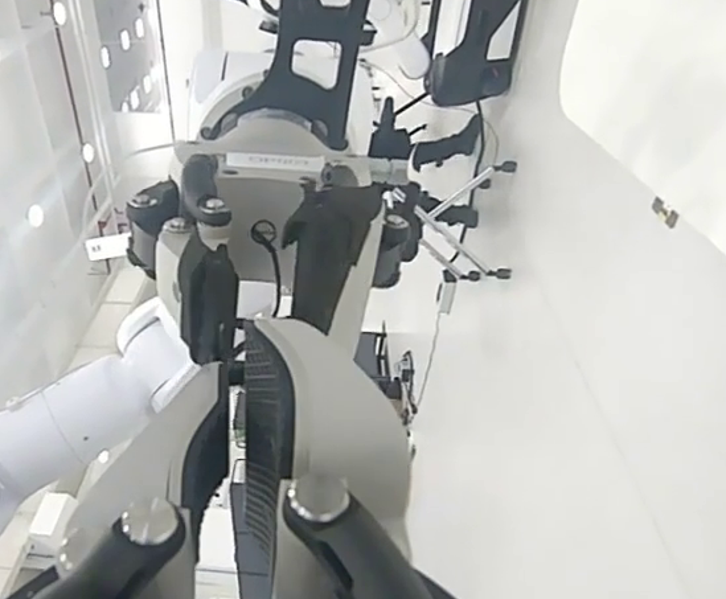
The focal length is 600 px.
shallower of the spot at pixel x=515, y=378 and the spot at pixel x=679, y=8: spot at pixel x=679, y=8
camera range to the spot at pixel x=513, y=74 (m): 2.79
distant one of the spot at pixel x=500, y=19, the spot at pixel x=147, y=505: spot at pixel x=500, y=19
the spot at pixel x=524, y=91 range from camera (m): 2.66
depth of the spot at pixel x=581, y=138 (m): 2.14
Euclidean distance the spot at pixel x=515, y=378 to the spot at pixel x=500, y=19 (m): 1.45
